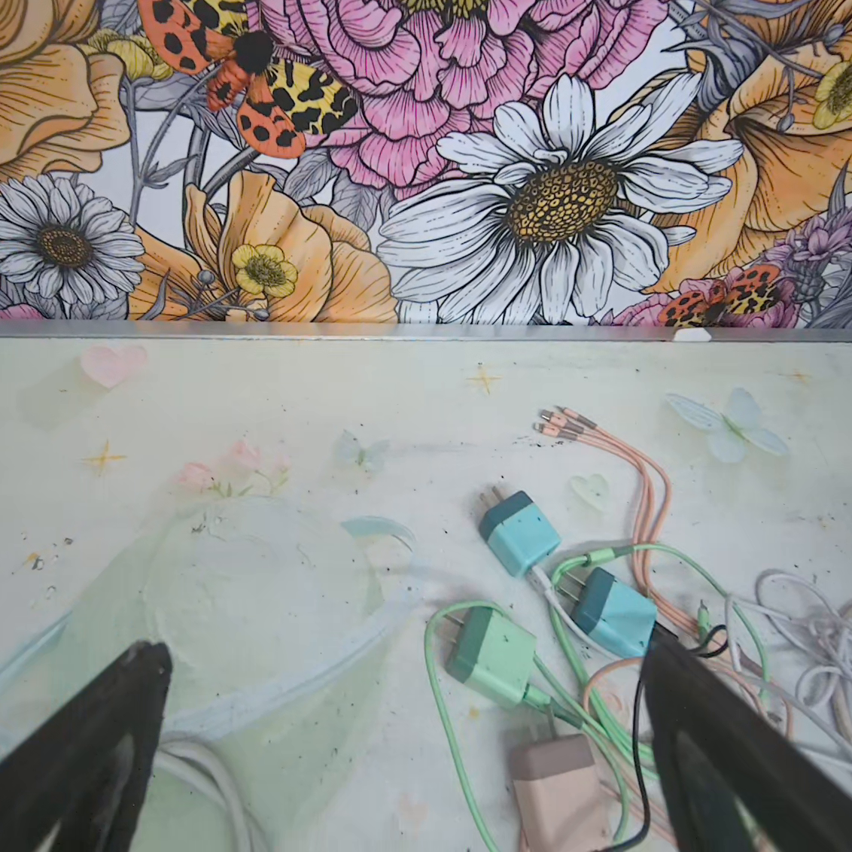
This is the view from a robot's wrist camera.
Would 0.18 metres of travel straight ahead put the fingertips short of the pink charger at (555, 785)? Return a boolean.
Answer:
false
What lateral direction should the gripper take to retreat from the pink charger at (555, 785)?
Answer:
left
From the wrist camera's view, toward which side should the green charger at (487, 657) be moved to get in line with the gripper?
Answer:
left
